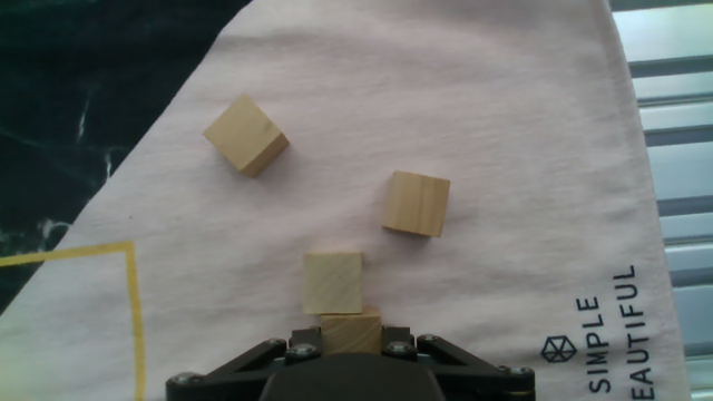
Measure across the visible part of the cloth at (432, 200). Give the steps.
Actual size ≈ 31.4 cm
Edge pixels: (90, 200), (655, 200)
Apparent size = 655 - 90 = 565 px
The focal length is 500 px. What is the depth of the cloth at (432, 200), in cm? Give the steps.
Depth = focal length × actual size / apparent size = 500 × 31.4 / 565 = 27.8 cm
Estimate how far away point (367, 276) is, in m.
0.28
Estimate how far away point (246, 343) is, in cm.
27.9
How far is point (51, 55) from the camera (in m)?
0.29
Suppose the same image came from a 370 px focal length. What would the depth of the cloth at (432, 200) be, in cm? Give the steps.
Depth = focal length × actual size / apparent size = 370 × 31.4 / 565 = 20.6 cm
